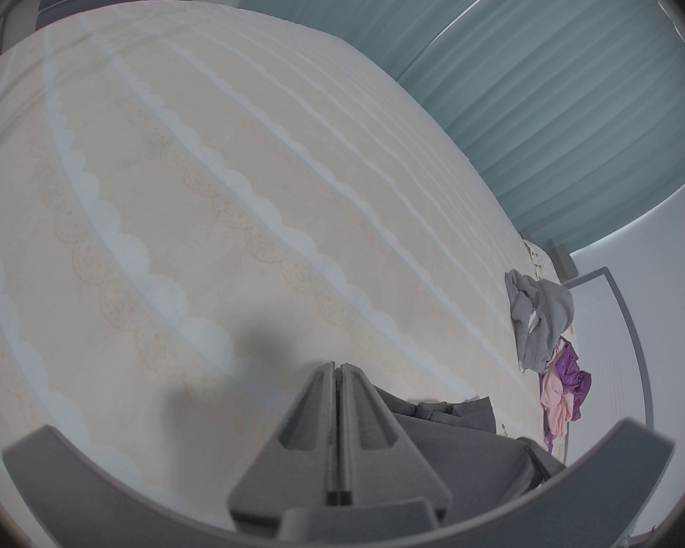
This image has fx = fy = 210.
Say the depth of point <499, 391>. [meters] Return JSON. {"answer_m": 0.222}
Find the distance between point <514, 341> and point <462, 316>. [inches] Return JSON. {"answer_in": 8.2}
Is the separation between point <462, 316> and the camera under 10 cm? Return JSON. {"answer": false}
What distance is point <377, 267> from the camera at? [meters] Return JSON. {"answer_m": 0.165}
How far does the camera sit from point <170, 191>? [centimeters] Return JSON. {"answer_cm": 9.4}
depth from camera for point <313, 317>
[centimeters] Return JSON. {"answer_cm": 12.0}
